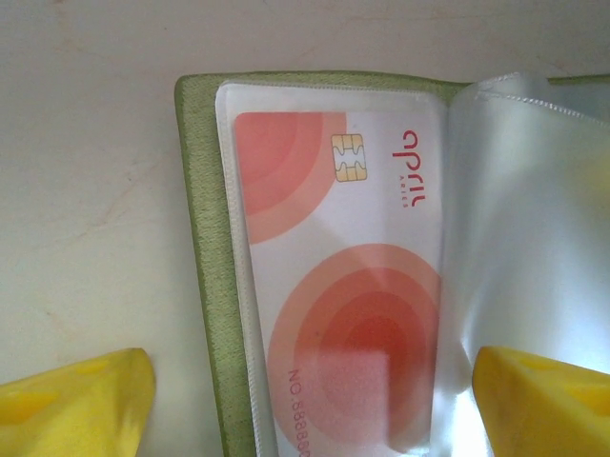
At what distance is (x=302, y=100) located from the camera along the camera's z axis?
0.091 m

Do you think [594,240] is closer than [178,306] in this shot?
No

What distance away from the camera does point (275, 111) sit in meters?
0.089

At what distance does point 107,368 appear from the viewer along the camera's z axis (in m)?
0.079

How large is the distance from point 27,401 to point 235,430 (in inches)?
1.76

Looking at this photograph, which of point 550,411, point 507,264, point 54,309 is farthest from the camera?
point 507,264

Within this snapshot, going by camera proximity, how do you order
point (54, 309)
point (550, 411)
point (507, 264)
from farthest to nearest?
point (507, 264) > point (54, 309) > point (550, 411)

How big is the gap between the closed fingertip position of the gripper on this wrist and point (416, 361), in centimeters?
2.9

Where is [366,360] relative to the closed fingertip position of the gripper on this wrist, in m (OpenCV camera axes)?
(0.014, -0.001, 0.003)

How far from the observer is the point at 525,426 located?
7.2 cm

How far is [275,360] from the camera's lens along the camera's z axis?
0.091 metres

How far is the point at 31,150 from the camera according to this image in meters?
0.092

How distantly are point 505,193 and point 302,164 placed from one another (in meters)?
0.065

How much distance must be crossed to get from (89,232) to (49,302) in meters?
0.019

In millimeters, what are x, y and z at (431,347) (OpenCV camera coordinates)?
(34, 32, 100)

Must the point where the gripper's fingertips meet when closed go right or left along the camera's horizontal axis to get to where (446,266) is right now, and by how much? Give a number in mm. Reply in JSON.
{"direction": "right", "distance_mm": 37}

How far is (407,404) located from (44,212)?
105mm

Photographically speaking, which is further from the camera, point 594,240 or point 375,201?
point 594,240

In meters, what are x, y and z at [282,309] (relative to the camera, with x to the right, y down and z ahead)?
(-0.006, 0.020, 0.090)

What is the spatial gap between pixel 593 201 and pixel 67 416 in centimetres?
15.0

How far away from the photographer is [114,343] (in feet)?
0.309

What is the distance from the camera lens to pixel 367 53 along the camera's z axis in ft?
0.363

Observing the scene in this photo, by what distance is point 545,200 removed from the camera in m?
0.117

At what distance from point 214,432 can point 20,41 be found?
11.1 centimetres

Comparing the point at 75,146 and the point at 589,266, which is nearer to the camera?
the point at 75,146

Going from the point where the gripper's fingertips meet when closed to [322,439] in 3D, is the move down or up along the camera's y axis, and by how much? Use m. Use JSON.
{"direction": "down", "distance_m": 0.019}

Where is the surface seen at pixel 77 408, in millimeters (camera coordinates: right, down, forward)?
(-41, 32, 66)
